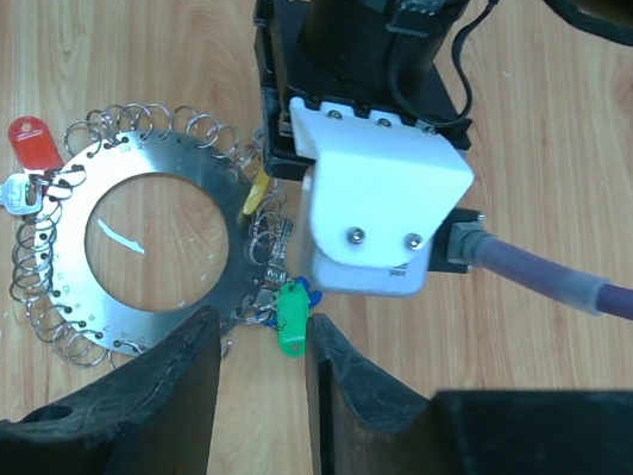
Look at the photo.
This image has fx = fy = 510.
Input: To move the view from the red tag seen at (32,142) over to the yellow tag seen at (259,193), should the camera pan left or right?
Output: right
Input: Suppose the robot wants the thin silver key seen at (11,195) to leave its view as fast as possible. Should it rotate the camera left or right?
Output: right
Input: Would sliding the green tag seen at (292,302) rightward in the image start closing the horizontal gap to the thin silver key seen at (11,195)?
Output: no
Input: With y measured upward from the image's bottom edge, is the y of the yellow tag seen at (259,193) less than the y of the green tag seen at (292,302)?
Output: no
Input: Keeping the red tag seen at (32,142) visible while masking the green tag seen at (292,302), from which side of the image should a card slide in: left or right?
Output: right
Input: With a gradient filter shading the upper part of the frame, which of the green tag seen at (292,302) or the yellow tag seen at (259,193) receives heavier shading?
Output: the yellow tag
